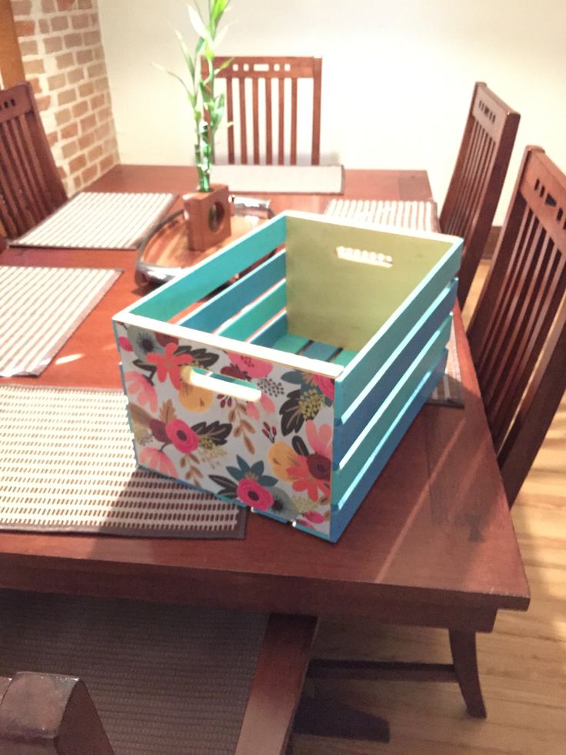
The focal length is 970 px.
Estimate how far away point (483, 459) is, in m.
1.255
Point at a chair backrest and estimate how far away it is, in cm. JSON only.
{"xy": [478, 178], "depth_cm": 184.9}
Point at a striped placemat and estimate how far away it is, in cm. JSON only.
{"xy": [409, 222], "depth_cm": 181.9}
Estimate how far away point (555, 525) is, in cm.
199.1
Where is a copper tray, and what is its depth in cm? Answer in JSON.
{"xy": [177, 250], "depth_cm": 168.2}
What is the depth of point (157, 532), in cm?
116.9
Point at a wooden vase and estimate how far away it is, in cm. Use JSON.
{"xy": [207, 217], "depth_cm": 166.1}
